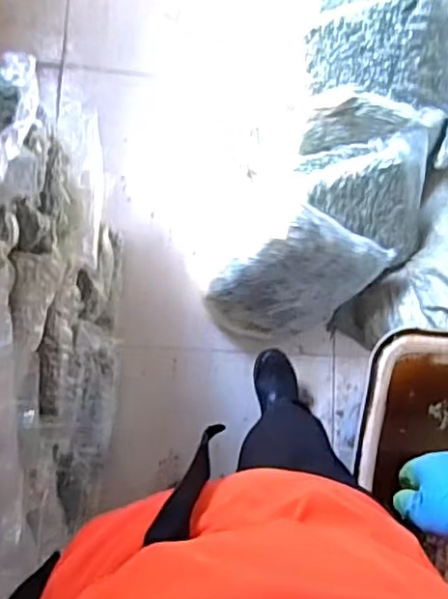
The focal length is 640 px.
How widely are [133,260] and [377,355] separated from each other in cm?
61.8

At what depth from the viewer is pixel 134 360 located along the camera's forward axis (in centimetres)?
129.3

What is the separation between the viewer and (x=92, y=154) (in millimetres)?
1078

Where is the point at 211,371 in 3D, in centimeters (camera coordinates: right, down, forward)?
(-2.2, 14.7, 129.6)

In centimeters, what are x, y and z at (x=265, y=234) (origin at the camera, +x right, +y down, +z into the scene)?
(8.7, -13.3, 131.6)

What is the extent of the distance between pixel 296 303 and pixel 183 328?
0.249 meters

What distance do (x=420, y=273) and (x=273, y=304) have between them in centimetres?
29.2

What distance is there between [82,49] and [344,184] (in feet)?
2.247

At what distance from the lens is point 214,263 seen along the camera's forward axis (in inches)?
52.56

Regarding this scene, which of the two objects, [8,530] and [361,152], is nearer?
[8,530]

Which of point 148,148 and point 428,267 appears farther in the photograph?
point 148,148

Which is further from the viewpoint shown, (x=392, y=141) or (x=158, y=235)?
(x=158, y=235)

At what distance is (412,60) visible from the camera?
122.1 cm

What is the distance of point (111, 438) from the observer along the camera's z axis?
1.184 meters

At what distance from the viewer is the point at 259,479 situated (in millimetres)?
449

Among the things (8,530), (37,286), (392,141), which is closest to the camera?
(8,530)

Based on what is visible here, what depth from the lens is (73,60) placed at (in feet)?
4.759

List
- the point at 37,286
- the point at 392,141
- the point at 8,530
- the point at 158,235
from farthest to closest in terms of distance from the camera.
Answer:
the point at 158,235 → the point at 392,141 → the point at 37,286 → the point at 8,530

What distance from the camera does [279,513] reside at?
1.372 ft

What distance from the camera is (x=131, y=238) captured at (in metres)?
1.333

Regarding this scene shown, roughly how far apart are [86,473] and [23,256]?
16.62 inches

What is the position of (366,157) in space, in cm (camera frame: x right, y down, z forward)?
(26.3, -26.0, 116.2)

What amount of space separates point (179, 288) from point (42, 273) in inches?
17.92
